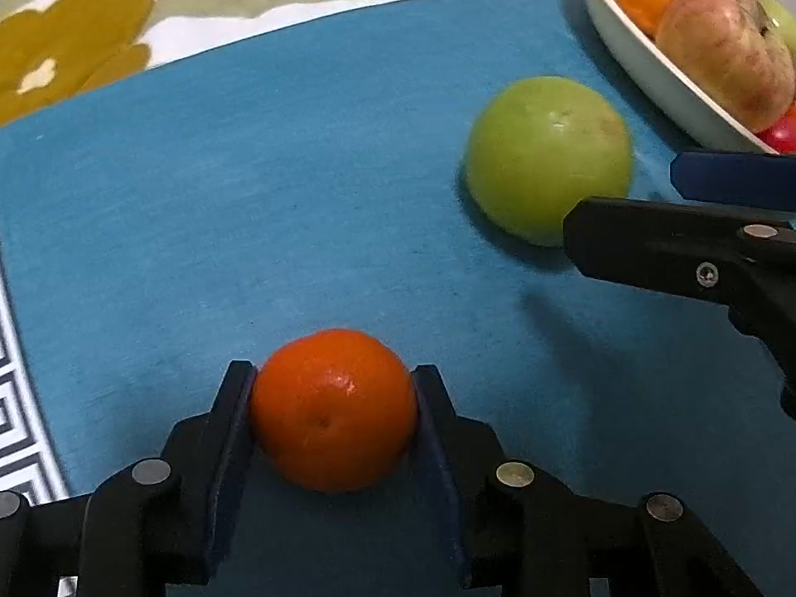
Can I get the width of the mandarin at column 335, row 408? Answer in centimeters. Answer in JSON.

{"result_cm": 3.5}

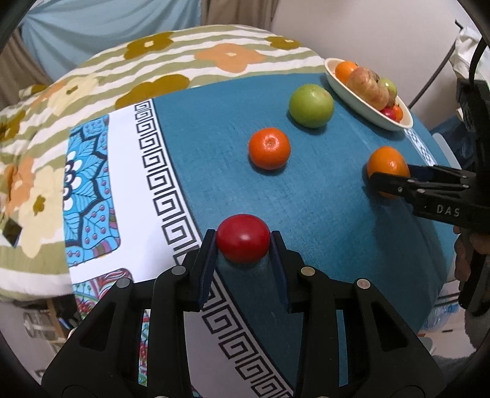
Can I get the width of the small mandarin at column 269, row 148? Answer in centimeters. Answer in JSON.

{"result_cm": 3.7}

